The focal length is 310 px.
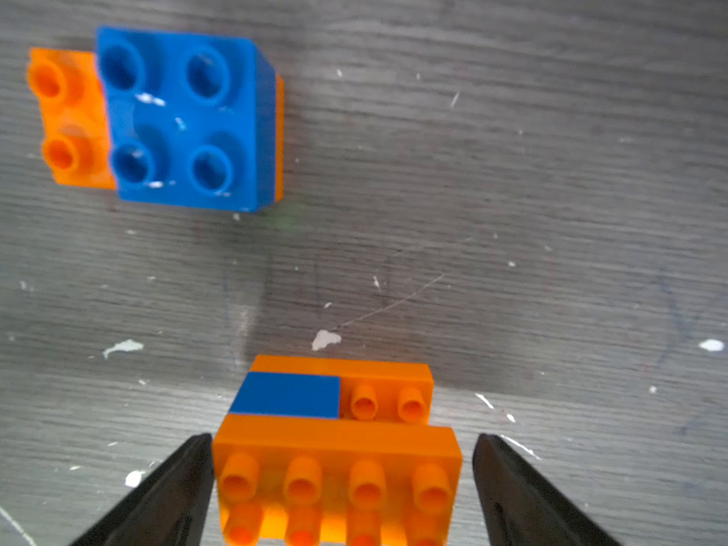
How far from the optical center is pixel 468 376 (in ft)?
0.369

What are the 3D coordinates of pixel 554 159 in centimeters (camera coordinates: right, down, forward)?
(5.6, -3.1, 9.2)

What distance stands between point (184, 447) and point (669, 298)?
0.158m

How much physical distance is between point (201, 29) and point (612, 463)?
0.199m

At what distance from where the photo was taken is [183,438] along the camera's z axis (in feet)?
0.399

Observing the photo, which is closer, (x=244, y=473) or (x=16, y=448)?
(x=244, y=473)

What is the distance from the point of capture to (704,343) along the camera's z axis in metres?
0.109

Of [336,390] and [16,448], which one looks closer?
[336,390]

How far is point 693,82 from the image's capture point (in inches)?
3.39

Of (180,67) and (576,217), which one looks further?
(576,217)

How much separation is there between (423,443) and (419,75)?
9.2 centimetres

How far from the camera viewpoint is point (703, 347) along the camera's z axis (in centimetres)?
10.9

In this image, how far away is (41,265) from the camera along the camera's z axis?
101mm

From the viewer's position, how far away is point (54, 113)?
2.99 inches

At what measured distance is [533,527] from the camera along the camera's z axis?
0.071 meters

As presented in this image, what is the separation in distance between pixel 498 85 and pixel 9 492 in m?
0.244

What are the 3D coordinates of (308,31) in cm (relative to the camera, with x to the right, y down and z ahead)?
(-1.5, -6.1, 8.2)
